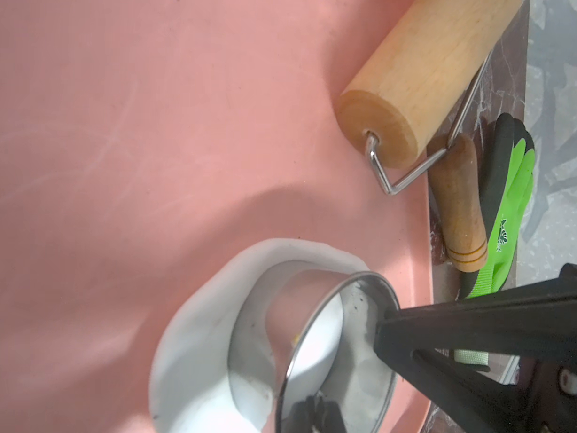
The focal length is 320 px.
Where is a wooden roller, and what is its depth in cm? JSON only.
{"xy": [401, 94], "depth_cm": 11.5}
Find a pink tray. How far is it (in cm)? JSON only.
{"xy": [101, 129], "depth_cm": 8.0}
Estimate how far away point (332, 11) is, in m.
0.134
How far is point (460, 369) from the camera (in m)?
0.134
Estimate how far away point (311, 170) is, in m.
0.134
